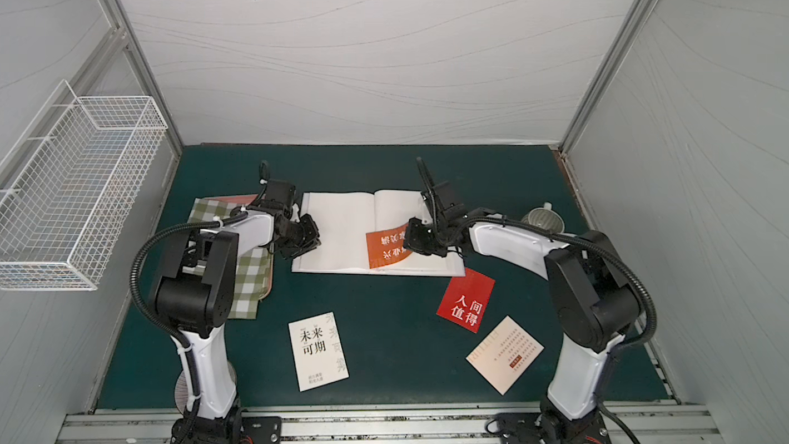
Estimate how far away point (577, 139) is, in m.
1.211
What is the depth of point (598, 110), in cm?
112.1
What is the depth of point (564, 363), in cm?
60.5
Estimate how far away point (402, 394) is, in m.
0.805
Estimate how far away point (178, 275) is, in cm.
53.7
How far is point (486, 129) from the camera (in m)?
1.229
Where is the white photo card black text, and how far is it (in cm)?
(319, 360), 84.4 cm
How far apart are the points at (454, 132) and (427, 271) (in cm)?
46.7
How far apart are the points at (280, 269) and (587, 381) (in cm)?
65.7
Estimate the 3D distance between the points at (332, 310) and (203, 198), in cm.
46.8
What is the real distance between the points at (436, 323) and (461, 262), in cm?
16.3
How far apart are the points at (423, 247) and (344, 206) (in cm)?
29.5
